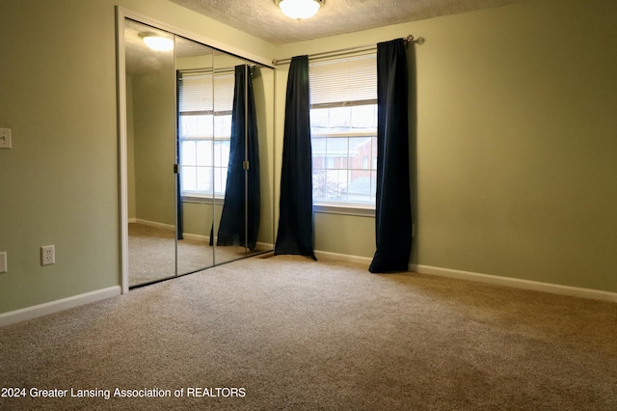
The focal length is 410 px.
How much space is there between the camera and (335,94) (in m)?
4.30

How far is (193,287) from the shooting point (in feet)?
11.0

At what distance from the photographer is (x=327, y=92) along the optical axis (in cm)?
435

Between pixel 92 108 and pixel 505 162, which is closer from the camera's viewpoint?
pixel 92 108

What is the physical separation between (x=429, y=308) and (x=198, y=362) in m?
1.69

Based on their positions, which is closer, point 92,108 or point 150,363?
point 150,363

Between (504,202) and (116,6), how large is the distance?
348 cm

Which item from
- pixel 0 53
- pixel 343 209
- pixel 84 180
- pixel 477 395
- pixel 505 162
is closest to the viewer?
pixel 477 395

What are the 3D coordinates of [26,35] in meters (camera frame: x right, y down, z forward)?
(-1.76, -1.06, 2.53)

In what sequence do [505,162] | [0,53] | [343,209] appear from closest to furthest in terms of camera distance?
1. [0,53]
2. [505,162]
3. [343,209]

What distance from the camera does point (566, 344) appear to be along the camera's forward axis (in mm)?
2377

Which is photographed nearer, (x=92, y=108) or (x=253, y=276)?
(x=92, y=108)

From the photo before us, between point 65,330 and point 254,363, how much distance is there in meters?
1.25

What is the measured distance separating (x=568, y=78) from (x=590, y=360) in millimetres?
2168

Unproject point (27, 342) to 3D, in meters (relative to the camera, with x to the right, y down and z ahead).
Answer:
(-1.59, 0.77, 2.30)

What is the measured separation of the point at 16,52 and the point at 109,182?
99cm

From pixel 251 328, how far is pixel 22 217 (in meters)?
1.61

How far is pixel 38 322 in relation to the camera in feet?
8.43

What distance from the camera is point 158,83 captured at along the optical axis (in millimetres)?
3404

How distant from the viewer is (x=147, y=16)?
10.5ft

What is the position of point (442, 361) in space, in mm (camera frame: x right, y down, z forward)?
(709, 827, 2160)

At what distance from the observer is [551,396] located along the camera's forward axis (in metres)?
1.85

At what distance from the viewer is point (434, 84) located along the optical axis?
3781mm
